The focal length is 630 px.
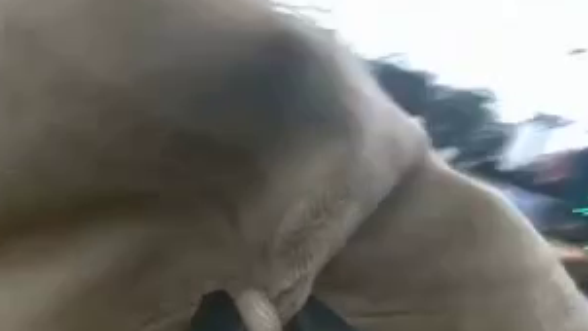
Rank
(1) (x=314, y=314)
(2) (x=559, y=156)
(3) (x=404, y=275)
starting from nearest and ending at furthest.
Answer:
(1) (x=314, y=314), (3) (x=404, y=275), (2) (x=559, y=156)

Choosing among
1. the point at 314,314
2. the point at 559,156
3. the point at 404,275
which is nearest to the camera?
the point at 314,314

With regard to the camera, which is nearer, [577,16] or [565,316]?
[565,316]

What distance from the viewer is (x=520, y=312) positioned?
12.5cm

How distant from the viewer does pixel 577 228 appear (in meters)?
3.60

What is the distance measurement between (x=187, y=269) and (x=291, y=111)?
3.2cm

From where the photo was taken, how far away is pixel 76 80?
4.19 inches

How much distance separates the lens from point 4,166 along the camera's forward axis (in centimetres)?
10.8

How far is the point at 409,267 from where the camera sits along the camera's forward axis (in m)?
0.12

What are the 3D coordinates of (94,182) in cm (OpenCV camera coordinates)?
(-3.6, 0.3, 11.0)

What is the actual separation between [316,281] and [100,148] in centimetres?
4.4

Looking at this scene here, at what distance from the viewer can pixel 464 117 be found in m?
3.80

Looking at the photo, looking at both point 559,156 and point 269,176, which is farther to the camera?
point 559,156

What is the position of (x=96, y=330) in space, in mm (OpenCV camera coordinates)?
(-35, 29, 106)

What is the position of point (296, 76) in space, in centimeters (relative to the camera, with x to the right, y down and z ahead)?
(0.0, -1.5, 11.0)

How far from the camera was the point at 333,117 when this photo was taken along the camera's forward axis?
0.11 m

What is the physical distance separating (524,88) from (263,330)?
12.820ft

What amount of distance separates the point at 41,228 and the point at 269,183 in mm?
42

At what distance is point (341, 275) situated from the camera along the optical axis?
0.11 meters

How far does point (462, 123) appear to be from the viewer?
380.2 centimetres

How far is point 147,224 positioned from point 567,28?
158.13 inches

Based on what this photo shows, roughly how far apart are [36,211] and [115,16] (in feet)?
0.12

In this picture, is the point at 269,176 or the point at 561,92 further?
the point at 561,92
